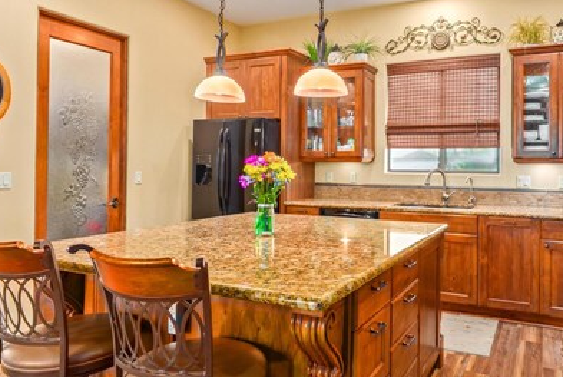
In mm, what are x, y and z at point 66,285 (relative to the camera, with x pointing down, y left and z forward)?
(438, 963, 2236)

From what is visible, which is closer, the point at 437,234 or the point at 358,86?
the point at 437,234

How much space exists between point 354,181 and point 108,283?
12.5 ft

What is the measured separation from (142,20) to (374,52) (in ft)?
7.89

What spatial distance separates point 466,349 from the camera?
3096mm

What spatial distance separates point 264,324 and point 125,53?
11.4ft

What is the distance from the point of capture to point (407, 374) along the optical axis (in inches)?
87.0

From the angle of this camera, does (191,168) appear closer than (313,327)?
No

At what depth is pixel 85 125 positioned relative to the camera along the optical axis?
13.5ft

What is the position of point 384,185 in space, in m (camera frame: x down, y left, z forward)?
(-0.03, -1.16, 4.78)

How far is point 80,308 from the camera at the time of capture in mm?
2298

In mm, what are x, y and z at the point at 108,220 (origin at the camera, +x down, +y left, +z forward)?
(274, 1555, 4378)

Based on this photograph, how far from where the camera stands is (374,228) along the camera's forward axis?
102 inches

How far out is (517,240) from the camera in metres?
3.46

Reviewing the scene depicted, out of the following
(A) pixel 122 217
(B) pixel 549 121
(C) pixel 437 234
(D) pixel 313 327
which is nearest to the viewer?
(D) pixel 313 327

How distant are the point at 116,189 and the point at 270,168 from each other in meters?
2.58

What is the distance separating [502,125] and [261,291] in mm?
3617

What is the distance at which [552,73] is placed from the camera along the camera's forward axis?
3.54 m

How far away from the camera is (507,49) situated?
155 inches

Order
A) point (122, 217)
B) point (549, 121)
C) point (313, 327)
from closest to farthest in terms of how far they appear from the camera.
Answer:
1. point (313, 327)
2. point (549, 121)
3. point (122, 217)

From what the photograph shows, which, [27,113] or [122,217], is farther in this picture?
[122,217]

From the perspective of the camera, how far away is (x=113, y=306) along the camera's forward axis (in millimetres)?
1528

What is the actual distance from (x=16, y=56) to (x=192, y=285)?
3098mm
